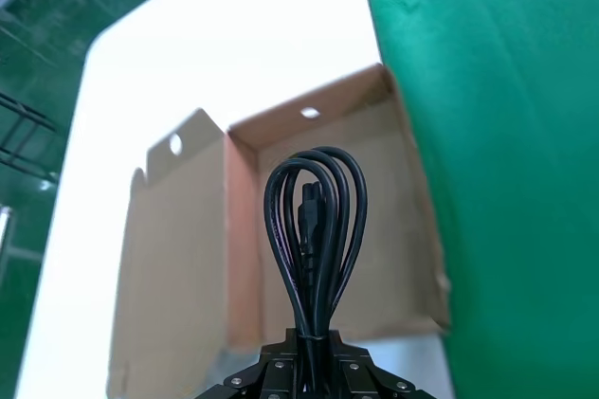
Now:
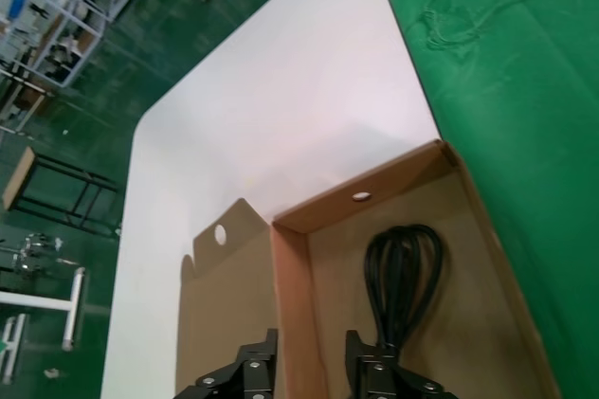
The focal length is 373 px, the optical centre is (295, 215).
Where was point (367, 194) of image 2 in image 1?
[314, 112]
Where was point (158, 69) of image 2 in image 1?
[112, 7]
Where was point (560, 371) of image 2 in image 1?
[449, 254]
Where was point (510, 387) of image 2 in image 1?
[411, 267]
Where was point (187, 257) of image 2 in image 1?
[138, 170]
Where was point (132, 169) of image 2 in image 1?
[83, 87]
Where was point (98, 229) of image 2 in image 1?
[29, 169]
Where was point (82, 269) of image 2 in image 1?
[9, 209]
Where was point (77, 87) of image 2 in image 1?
[13, 11]
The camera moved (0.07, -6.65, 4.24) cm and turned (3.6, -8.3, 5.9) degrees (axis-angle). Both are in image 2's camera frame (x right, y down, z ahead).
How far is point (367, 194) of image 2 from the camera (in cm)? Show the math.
In image 1: (314, 112)
Lens distortion: small
Without the rotation = (314, 112) rotated by (-3.6, 8.3, -5.9) degrees = (359, 131)
Parallax in y = 131 - 194 = -63 px
Pixels from centre = 131 - 215 = -84 px
Depth = (focal length * move down - pixels from centre * move ahead) / parallax = (373 * (-6.65) - (-84) * 4.24) / (-63) = (-2480.45 - (-356.16)) / (-63) = -2124.29 / (-63) = 33.7 cm
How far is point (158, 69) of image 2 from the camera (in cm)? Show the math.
In image 1: (112, 7)
Lens distortion: small
Without the rotation = (112, 7) rotated by (-3.6, 8.3, -5.9) degrees = (162, 63)
Parallax in y = 63 - 69 = -6 px, too small to triangulate
Depth by eye: about 244.4 cm
